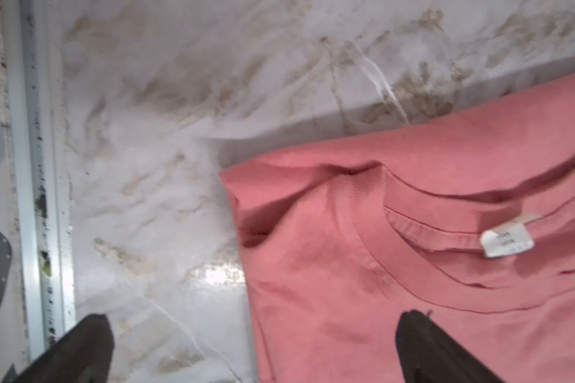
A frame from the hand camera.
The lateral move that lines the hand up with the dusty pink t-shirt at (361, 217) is 2.2 inches right.
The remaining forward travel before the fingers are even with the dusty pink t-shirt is 2.7 inches.
